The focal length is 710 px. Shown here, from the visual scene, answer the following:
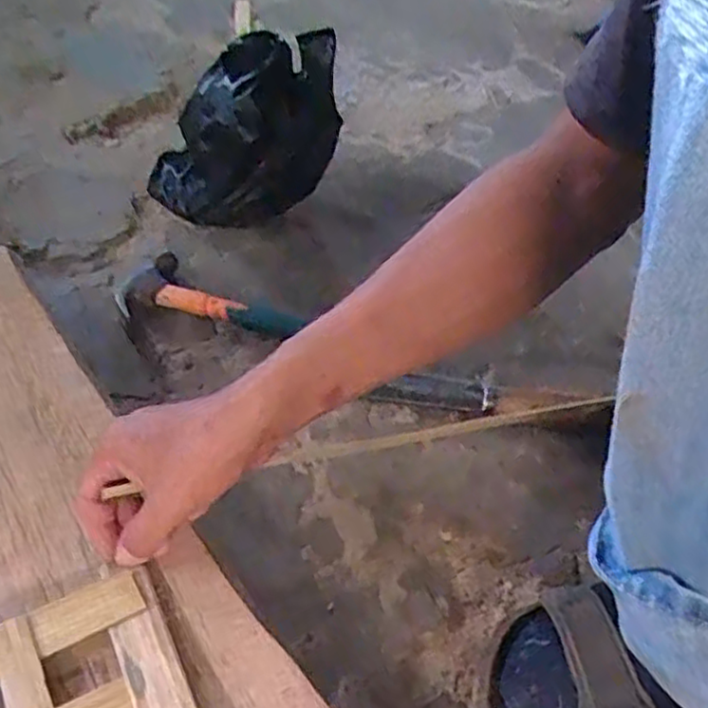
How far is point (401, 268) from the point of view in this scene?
0.400 meters

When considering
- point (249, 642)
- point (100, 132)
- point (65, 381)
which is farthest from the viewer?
point (100, 132)

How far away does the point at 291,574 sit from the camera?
47.4 cm

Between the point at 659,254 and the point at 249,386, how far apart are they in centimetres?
24.0

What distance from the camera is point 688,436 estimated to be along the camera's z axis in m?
0.229

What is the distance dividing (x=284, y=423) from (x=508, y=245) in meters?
0.162

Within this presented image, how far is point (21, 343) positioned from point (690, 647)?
0.467 metres

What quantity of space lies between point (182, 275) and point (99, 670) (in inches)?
16.15

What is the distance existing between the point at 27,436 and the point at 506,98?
35.40 inches

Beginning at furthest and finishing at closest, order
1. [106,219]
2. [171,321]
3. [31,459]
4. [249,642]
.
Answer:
[106,219], [171,321], [31,459], [249,642]

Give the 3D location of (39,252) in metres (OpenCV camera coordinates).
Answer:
(-0.305, -0.098, 0.689)

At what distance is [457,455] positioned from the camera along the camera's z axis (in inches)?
21.92

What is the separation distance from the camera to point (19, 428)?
47.6 centimetres

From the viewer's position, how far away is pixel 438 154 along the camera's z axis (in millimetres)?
967

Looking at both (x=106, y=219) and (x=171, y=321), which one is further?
(x=106, y=219)

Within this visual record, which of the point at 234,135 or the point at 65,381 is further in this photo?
the point at 234,135

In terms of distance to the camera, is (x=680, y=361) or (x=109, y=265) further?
(x=109, y=265)

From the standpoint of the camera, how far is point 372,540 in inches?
19.57

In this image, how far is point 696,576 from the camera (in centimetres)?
29.1

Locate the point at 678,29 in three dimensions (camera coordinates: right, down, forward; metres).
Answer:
(0.083, -0.083, 0.182)

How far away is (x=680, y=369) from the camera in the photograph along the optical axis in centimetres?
21.2

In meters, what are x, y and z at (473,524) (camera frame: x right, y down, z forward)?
(0.087, 0.124, 0.517)

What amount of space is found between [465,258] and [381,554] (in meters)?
0.216
